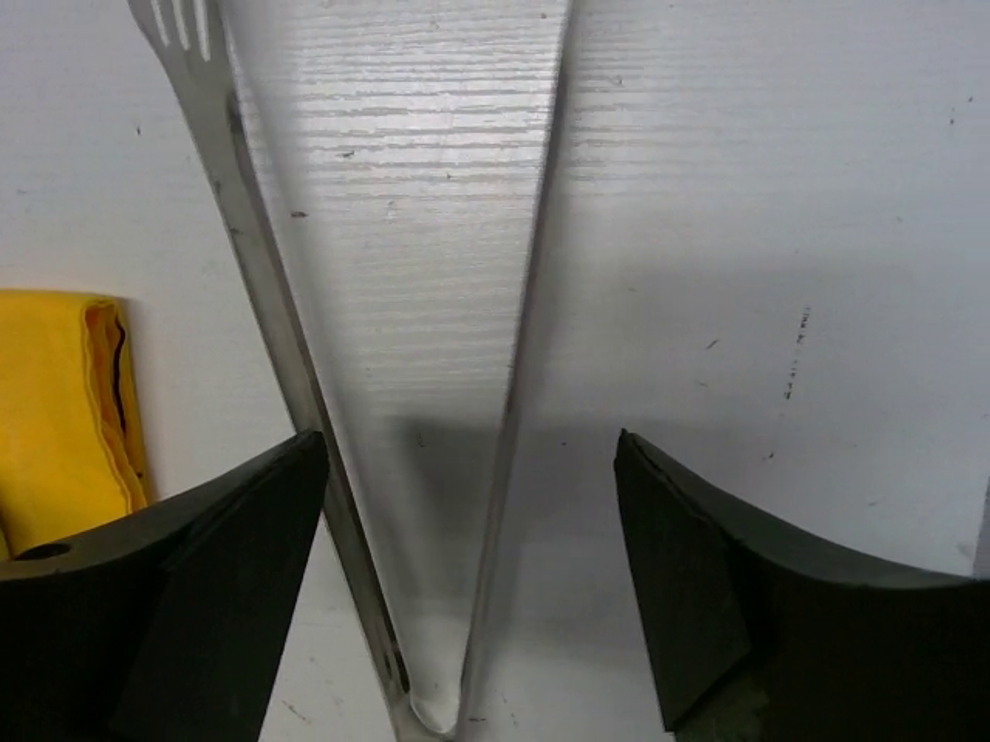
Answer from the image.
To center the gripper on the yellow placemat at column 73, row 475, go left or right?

Left

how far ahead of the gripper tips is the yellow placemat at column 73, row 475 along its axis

1.3 cm

